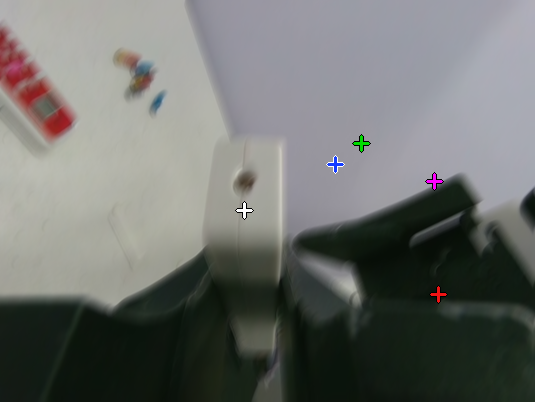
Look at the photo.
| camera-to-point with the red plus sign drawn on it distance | 20.7cm |
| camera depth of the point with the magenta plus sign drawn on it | 76.6cm |
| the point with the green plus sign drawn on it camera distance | 79.0cm |
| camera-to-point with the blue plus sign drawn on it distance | 81.0cm |
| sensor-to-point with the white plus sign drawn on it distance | 8.0cm |
